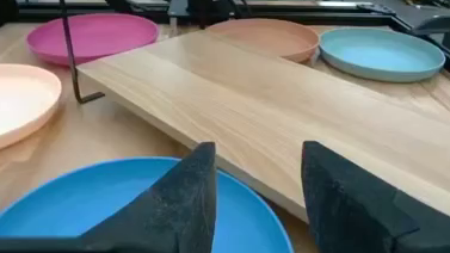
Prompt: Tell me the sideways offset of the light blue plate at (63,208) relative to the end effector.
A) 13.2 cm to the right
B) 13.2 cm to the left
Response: B) 13.2 cm to the left

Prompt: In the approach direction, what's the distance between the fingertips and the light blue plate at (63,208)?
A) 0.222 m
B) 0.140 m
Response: B) 0.140 m

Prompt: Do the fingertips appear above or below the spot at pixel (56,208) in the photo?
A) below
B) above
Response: B) above

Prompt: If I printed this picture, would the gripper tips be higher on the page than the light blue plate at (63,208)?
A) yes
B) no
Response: A) yes

